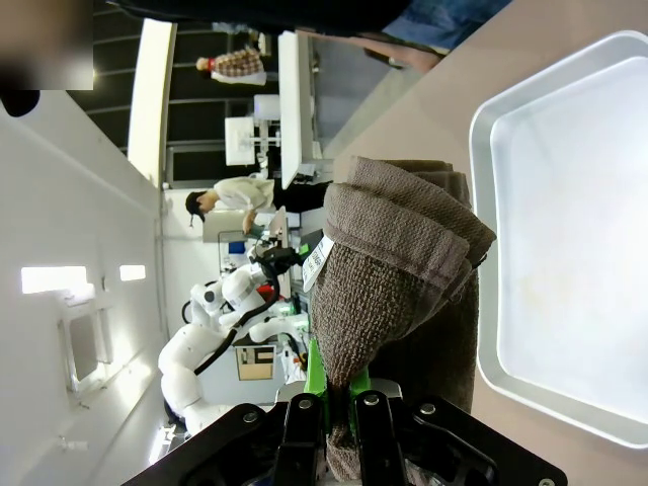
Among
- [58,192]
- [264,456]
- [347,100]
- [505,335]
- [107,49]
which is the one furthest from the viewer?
[107,49]

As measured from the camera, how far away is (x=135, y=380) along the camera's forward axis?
358.7 centimetres

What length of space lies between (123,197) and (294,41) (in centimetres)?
294.7

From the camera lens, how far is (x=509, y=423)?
40.8 cm

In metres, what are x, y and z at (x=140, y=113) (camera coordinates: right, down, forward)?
(-2.700, -2.010, 4.711)

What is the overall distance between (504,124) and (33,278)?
2.665 m

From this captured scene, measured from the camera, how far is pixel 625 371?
0.246 metres

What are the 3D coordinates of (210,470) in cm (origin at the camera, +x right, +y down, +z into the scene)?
(-2.9, 5.6, 8.0)

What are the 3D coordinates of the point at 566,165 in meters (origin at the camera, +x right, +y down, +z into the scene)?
(0.250, -0.088, 0.317)

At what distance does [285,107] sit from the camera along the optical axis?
2.142 metres

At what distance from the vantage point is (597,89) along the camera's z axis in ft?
0.846

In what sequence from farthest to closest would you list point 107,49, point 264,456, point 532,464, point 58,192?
point 107,49
point 58,192
point 264,456
point 532,464

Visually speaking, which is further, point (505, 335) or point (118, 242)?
point (118, 242)

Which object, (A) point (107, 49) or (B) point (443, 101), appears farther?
(A) point (107, 49)

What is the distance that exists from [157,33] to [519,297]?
19.717 feet

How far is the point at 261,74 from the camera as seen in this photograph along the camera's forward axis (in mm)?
4399

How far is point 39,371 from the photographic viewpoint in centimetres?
180.7

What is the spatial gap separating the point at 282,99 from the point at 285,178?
50.4 centimetres

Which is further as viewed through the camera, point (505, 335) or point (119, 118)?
point (119, 118)

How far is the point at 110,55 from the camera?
432.0cm

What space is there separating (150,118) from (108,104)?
0.689 meters

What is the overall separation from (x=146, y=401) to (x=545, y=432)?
178.11 inches

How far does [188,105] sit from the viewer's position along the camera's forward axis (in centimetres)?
544.1
